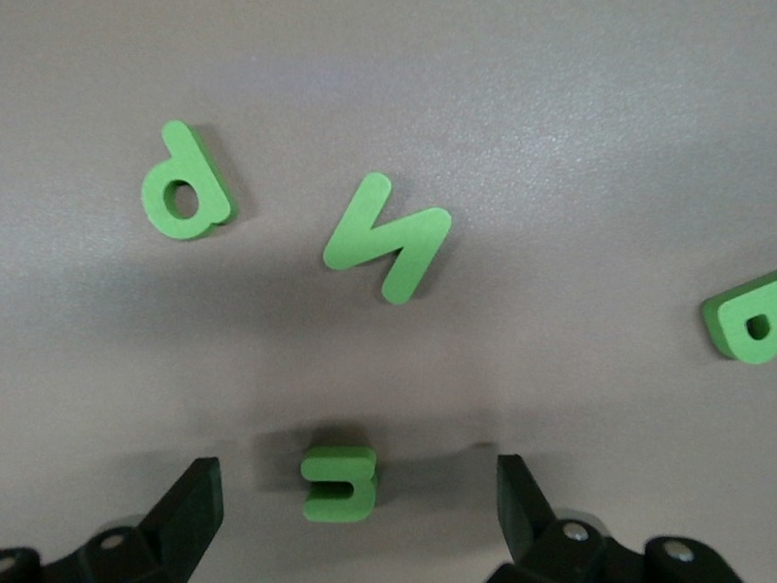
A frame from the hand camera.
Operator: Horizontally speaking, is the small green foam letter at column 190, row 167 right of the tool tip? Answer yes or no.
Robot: no
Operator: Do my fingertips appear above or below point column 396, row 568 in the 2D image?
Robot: above
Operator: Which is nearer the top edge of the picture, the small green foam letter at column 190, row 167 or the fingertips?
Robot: the small green foam letter at column 190, row 167
